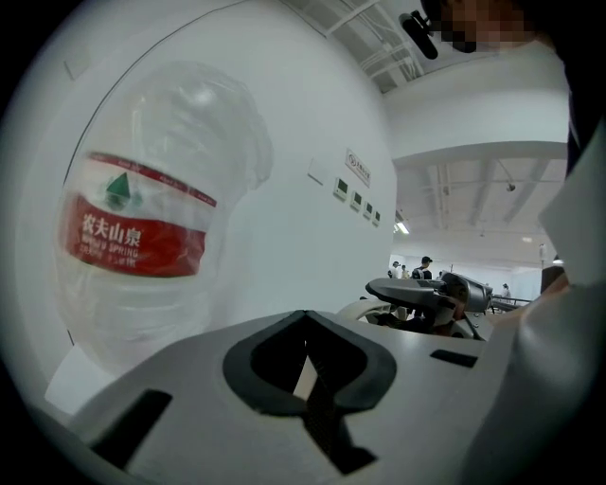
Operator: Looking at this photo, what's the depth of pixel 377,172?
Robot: Approximately 893 mm.
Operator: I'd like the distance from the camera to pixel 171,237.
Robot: 113 mm or so.
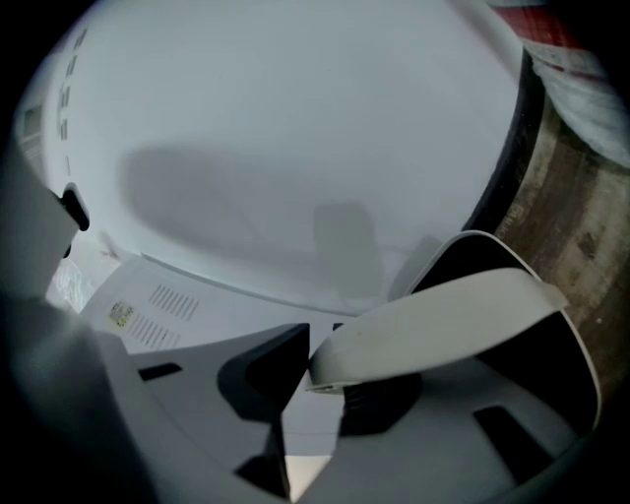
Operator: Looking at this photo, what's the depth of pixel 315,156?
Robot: Approximately 165 mm.
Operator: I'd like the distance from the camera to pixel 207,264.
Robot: 276 mm or so.
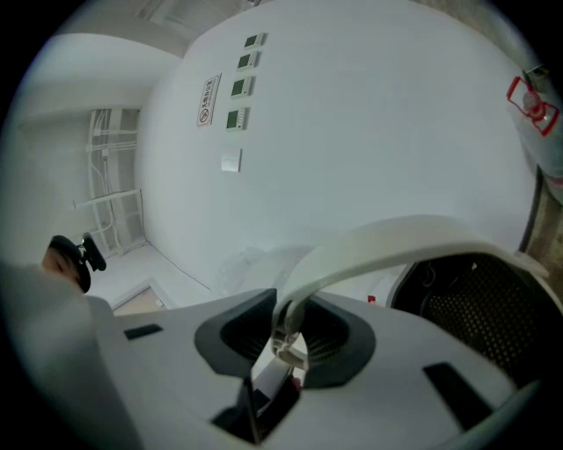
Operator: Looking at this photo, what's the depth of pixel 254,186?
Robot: Approximately 452 mm.
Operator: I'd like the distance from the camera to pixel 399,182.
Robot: 274 mm or so.
